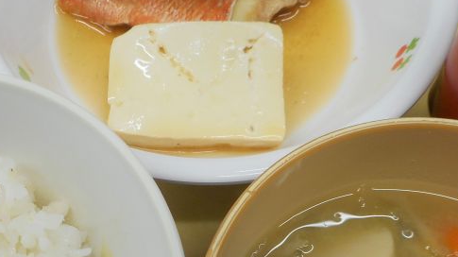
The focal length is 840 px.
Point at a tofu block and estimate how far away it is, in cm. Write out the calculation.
Pixel: (197, 84)
Endpoints: (109, 88), (282, 82)
Span in pixels = √((282 - 109)² + (88 - 82)²) = 173 px
Actual span ≈ 5.2 cm
Distance = focal length × actual span / span in pixels = 840 × 5.2 / 173 = 25.2 cm
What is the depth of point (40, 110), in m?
0.197
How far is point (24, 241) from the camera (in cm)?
19.9
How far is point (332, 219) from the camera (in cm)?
20.0
